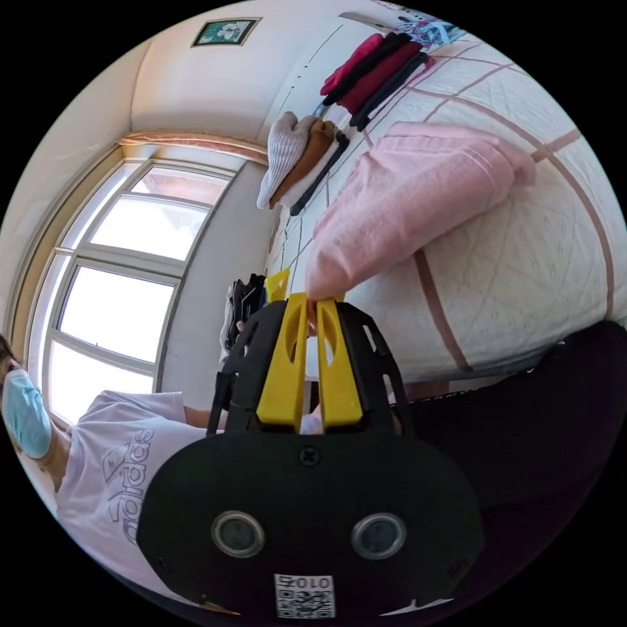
Depth estimate for the point at [310, 194], please. Give it in mm. Tell me briefly.
Depth: 560 mm.
Out of the point at [394, 283] and the point at [158, 249], which is closer in? Answer in a sentence.
I'd say the point at [394, 283].
Compared with the point at [464, 264], is the point at [411, 458] farther from the camera?
No.
Let me check the distance from the point at [411, 458] to the point at [310, 194]. Give it in mm. Tell me briefly.
Just about 714 mm.
Distance of the point at [216, 251] from the lens? Give it in mm. Answer in a sentence.
The depth is 1098 mm.
What's the distance to the point at [181, 355] from the camera position? Give it in mm. Tell me briefly.
Looks like 870 mm.
Now find how far the point at [464, 264] is from the point at [158, 249]. Give it in mm. Tell me briefly.
Around 1706 mm, point to point.
